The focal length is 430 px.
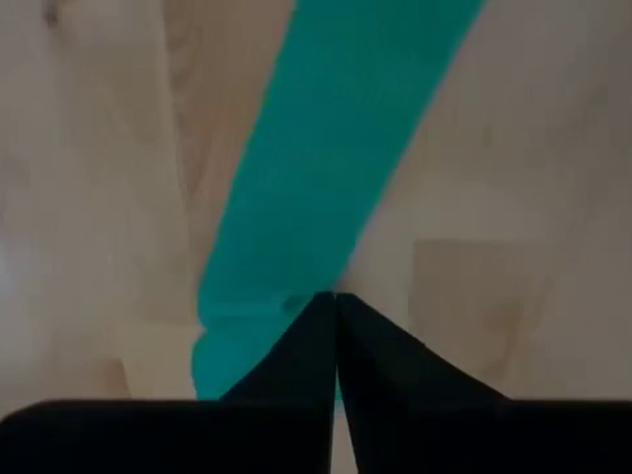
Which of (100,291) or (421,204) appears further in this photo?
(100,291)

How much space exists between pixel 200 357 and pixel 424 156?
123mm

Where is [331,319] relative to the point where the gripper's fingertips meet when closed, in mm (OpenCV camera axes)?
(-2, -3, -22)

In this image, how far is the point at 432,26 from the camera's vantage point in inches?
4.95

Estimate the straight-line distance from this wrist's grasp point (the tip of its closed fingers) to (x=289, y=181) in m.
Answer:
0.056

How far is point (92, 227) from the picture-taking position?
160 millimetres

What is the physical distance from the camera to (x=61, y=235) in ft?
0.531

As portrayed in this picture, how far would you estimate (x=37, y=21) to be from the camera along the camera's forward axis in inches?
5.15

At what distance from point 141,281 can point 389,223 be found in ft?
0.329

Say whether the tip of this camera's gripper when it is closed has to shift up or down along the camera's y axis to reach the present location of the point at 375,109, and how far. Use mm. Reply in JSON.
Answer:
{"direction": "up", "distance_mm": 60}

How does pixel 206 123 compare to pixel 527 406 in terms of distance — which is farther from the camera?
pixel 206 123

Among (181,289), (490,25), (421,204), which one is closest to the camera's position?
(490,25)

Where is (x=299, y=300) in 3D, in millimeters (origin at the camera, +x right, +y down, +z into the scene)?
(-7, 25, 168)

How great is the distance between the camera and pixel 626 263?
6.01 inches

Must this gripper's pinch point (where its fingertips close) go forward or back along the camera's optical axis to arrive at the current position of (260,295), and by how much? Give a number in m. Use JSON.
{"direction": "forward", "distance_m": 0.058}

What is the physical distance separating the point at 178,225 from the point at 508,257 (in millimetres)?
121

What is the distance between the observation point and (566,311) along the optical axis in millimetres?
162

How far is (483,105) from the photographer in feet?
0.440

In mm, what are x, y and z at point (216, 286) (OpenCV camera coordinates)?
(-40, 20, 167)

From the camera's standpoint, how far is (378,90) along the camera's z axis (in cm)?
13.4

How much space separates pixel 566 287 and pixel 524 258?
0.80 inches

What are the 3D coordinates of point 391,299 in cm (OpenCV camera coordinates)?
(2.9, 2.4, 16.5)

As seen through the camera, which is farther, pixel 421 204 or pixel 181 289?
pixel 181 289

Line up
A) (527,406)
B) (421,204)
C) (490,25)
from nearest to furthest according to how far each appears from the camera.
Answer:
(527,406), (490,25), (421,204)

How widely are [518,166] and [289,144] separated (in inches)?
2.95

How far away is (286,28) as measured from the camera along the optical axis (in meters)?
0.128
